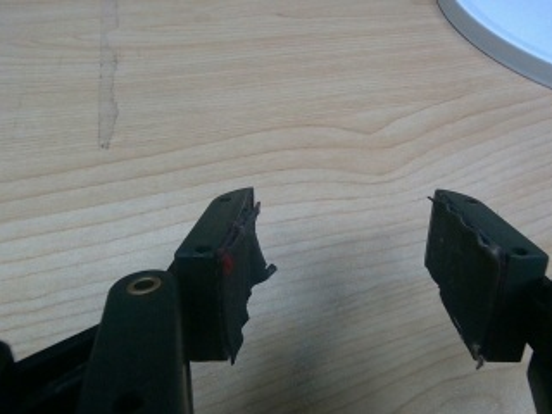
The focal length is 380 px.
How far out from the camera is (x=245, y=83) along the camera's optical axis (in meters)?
0.199

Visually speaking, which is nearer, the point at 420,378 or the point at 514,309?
the point at 514,309

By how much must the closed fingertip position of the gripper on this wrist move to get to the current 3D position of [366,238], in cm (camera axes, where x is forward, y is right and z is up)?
(3.3, 1.6, -0.5)

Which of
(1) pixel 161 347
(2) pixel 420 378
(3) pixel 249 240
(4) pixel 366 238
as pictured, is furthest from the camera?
(4) pixel 366 238

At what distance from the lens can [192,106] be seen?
191mm

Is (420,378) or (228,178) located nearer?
(420,378)

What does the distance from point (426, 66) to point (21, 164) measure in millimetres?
207

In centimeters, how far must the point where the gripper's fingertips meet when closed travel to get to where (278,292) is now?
3.8

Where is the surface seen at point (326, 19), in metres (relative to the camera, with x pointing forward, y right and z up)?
(0.230, 0.032, 0.116)

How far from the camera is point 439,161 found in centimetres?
16.5

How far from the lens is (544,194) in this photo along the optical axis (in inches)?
6.00

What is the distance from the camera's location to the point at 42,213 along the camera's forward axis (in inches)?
6.27

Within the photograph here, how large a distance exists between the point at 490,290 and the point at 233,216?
5.8 cm

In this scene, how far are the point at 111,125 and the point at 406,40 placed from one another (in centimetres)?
16.9

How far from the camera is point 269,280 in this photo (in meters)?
0.138

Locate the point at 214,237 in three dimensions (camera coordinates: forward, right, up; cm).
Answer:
(8.0, -1.3, -0.6)

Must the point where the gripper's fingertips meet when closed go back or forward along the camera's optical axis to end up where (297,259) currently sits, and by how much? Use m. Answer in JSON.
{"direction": "forward", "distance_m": 0.030}

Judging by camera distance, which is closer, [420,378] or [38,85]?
[420,378]

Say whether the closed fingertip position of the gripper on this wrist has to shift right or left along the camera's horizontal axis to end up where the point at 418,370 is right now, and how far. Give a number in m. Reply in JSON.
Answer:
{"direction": "right", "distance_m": 0.027}

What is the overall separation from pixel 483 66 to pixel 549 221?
10.2cm

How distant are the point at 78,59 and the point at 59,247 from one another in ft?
0.389

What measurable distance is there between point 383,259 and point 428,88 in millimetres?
106

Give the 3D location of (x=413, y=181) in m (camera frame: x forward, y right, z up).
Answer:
(0.159, 0.060, 0.011)

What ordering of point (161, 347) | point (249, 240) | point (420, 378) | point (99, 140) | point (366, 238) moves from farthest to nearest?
point (99, 140) > point (366, 238) > point (420, 378) > point (249, 240) > point (161, 347)

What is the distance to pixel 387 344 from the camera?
0.123 metres

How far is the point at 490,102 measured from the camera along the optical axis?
0.185 metres

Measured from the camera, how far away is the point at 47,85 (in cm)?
20.3
